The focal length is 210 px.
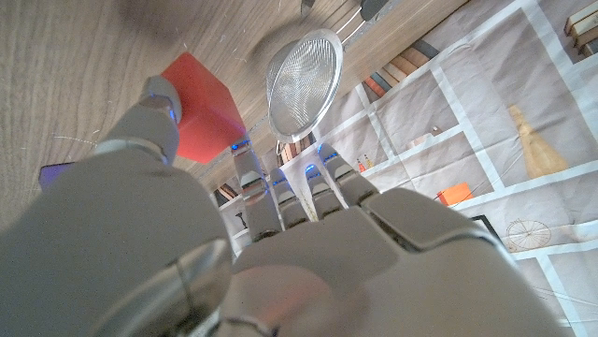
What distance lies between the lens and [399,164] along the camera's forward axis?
56.4cm

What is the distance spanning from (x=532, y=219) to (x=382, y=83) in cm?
42.6

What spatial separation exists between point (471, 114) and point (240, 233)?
941 mm

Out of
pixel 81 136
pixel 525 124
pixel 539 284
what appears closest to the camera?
pixel 81 136

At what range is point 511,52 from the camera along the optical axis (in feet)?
1.343

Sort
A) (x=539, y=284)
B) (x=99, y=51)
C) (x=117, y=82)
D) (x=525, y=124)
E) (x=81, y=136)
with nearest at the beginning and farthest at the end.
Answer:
1. (x=99, y=51)
2. (x=117, y=82)
3. (x=81, y=136)
4. (x=525, y=124)
5. (x=539, y=284)

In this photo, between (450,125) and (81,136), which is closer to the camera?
(81,136)

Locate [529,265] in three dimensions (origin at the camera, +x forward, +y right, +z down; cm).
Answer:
(46.7, 52.4, 18.9)

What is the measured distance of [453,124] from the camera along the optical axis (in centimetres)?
48.0

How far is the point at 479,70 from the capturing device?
438mm

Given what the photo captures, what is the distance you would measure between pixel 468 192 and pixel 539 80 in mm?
232

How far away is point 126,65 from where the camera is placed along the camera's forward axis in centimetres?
17.8

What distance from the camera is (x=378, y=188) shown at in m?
0.613

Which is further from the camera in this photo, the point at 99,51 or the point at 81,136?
the point at 81,136

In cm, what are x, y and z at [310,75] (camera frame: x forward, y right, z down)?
(29.5, 2.3, -12.7)

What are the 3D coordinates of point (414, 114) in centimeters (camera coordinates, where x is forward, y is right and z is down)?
(51.9, 29.8, -13.3)

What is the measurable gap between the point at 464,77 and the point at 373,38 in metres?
0.246

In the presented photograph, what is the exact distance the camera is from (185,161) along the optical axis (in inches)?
17.63

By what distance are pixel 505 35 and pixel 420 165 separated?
0.903 feet

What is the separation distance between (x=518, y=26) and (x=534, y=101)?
0.441 ft

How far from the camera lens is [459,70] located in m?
0.455

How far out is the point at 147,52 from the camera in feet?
0.579
